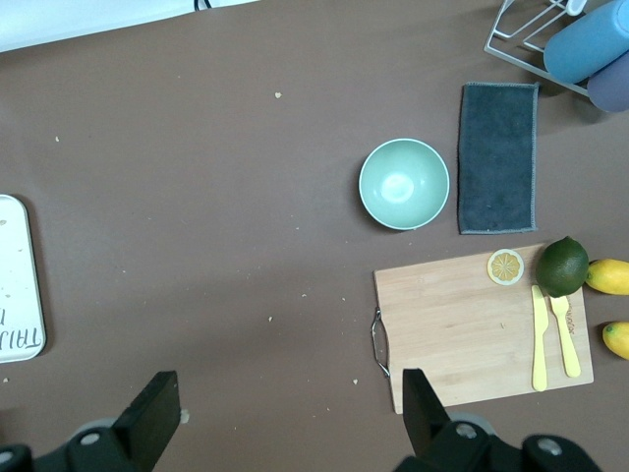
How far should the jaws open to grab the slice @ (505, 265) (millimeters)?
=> 59 millimeters
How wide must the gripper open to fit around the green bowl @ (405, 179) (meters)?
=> 0.133 meters
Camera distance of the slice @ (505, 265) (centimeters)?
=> 60.4 centimeters
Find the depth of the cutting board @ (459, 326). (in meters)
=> 0.605 meters
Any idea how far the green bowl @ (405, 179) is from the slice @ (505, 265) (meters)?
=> 0.211 meters
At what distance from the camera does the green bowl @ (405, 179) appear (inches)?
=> 23.4 inches
